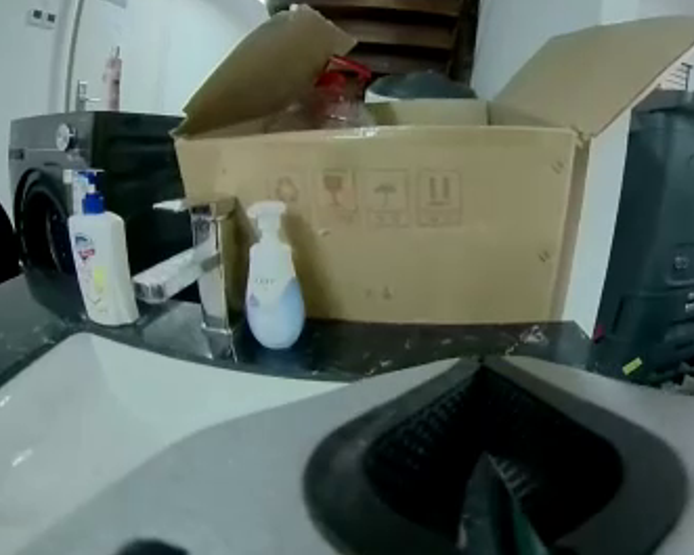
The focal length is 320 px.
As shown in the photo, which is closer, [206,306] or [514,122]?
[206,306]

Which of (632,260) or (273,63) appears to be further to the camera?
(632,260)

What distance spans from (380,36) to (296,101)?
1531 millimetres

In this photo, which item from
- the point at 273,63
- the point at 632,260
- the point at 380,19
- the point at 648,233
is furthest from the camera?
the point at 380,19

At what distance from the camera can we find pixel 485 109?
72.9 cm

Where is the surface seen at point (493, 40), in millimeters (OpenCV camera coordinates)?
(690, -1251, 1243)

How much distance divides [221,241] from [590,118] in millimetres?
476

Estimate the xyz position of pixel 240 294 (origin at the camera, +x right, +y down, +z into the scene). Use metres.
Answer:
(-0.141, 0.024, 0.447)

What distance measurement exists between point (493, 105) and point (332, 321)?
0.65m

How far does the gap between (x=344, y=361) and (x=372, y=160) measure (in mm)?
230

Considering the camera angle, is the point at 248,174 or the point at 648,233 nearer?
the point at 248,174

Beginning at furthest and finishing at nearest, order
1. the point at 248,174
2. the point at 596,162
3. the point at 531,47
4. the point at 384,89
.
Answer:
1. the point at 384,89
2. the point at 531,47
3. the point at 596,162
4. the point at 248,174

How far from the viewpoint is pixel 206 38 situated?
8.772 feet

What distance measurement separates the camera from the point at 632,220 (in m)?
0.61

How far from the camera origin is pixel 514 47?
90.1 cm

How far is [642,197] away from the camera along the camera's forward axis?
22.17 inches

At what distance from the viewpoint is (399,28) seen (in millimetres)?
1650

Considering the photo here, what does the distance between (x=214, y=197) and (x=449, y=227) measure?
289mm

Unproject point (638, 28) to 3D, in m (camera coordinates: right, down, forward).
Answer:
(0.416, -0.378, 0.242)

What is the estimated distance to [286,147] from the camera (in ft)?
1.16

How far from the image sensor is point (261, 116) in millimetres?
633

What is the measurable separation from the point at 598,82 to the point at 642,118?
470 millimetres

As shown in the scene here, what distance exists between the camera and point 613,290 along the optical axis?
2.282ft
